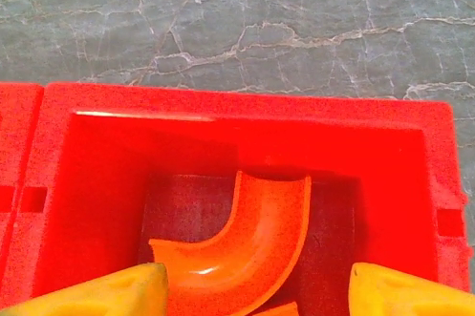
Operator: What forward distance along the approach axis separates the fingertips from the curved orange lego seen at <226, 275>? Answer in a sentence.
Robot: The curved orange lego seen at <226, 275> lies ahead of the gripper tips, along the gripper axis, by 1.6 in.
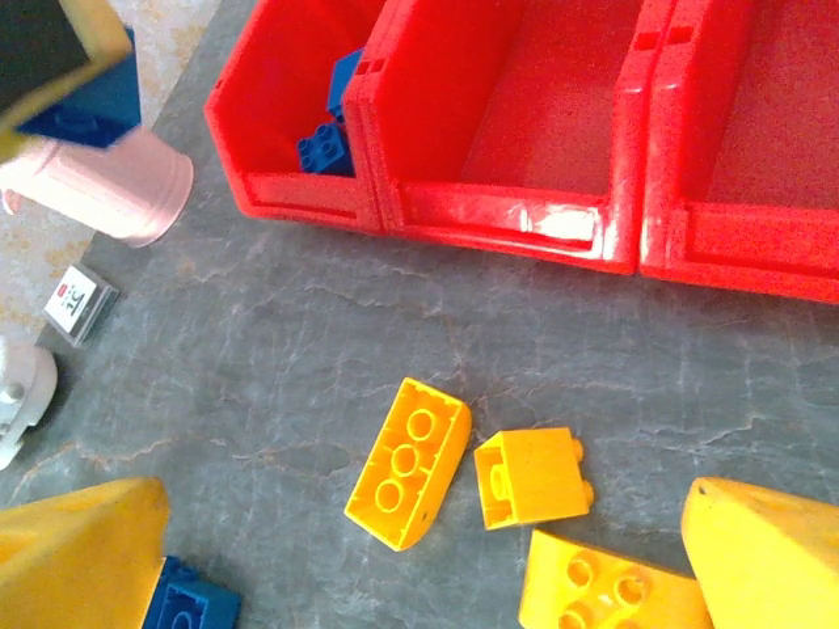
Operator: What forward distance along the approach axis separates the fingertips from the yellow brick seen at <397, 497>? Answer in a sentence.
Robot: The yellow brick seen at <397, 497> lies ahead of the gripper tips, along the gripper axis, by 3.6 in.
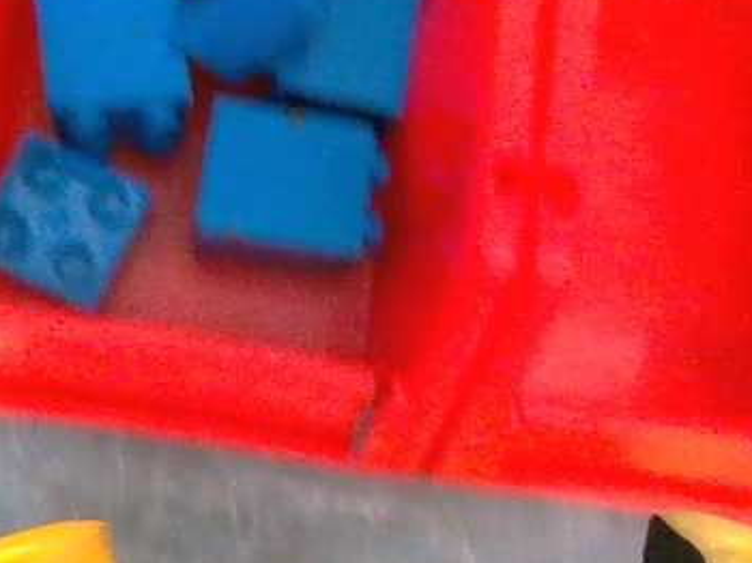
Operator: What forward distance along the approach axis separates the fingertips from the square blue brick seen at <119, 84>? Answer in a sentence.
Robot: The square blue brick seen at <119, 84> lies ahead of the gripper tips, along the gripper axis, by 4.6 in.
